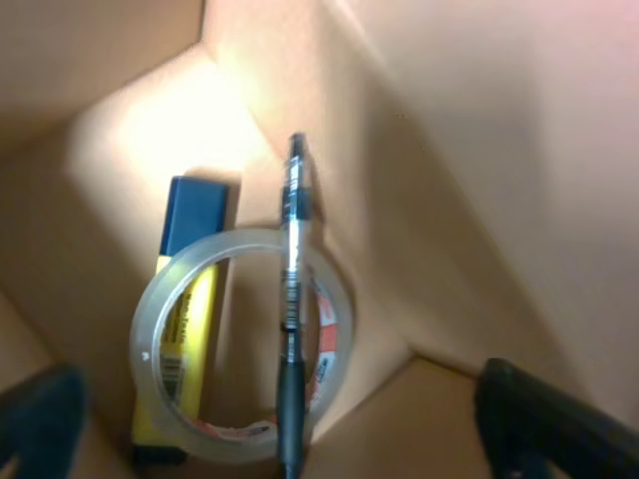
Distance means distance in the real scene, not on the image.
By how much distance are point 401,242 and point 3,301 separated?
15.6cm

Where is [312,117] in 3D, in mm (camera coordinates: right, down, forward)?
(-3, -44, 157)

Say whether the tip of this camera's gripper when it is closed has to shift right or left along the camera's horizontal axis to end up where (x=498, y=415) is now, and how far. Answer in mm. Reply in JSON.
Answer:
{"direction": "right", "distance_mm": 45}

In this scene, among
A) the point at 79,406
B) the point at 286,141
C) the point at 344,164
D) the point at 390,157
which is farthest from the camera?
the point at 286,141

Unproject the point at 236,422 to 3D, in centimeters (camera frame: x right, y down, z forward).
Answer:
(-3.7, 8.2, 19.1)

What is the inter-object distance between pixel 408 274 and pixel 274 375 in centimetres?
7.7

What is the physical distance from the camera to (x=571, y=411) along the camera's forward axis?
0.239 ft

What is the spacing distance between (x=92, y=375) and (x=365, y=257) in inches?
5.00

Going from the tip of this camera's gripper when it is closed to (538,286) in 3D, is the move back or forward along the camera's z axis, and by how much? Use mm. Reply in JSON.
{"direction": "forward", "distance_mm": 28}

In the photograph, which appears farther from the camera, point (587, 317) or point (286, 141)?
point (286, 141)

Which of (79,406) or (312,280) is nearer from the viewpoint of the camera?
(79,406)

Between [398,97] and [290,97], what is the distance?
58 millimetres

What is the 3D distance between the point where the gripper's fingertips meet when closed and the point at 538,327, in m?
0.08

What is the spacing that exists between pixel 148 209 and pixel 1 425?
0.13 m

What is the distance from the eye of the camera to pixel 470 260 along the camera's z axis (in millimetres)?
135

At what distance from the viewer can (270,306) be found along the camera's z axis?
19.8 centimetres

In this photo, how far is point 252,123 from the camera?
7.87 inches

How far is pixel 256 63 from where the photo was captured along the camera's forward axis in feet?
0.54

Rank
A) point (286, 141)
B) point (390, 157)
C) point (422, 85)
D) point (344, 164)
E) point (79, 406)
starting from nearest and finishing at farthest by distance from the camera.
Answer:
1. point (79, 406)
2. point (422, 85)
3. point (390, 157)
4. point (344, 164)
5. point (286, 141)

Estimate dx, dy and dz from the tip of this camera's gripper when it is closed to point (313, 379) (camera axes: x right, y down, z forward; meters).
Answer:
(0.007, 0.029, 0.101)

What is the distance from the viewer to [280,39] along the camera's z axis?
14.0 centimetres

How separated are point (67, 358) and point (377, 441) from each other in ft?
0.44

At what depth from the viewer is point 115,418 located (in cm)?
17.4

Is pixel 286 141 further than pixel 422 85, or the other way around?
pixel 286 141

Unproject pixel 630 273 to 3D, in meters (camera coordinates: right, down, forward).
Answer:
(0.087, 0.010, 0.130)

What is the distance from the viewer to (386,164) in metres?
0.14

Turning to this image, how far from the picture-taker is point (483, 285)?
0.451ft
